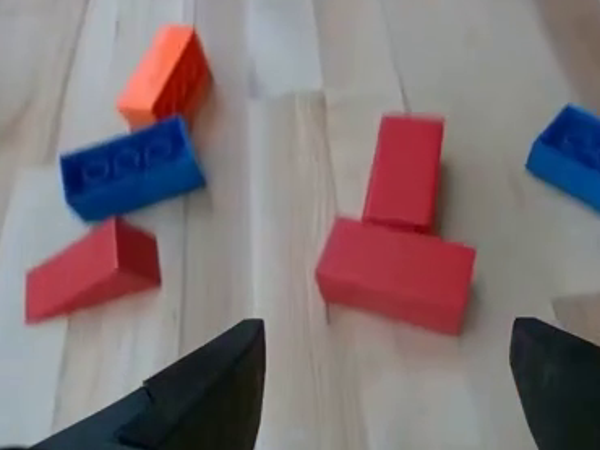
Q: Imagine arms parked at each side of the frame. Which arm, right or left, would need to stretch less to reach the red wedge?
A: left
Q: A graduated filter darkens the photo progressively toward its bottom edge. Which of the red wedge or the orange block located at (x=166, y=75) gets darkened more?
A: the red wedge
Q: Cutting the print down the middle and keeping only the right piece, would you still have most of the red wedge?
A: no
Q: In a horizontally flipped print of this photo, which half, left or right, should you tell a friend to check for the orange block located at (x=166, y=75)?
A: right
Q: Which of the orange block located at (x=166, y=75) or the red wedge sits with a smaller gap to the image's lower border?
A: the red wedge
